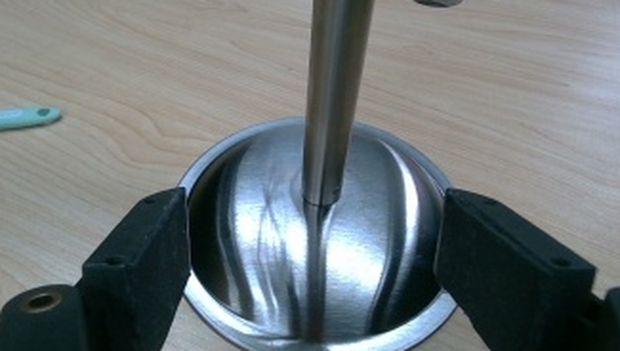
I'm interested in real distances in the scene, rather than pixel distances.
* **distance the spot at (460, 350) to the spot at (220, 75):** 219mm
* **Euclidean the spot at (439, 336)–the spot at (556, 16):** 312mm
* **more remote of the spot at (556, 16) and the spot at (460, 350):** the spot at (556, 16)
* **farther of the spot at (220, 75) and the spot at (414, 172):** the spot at (220, 75)
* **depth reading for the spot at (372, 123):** 257mm
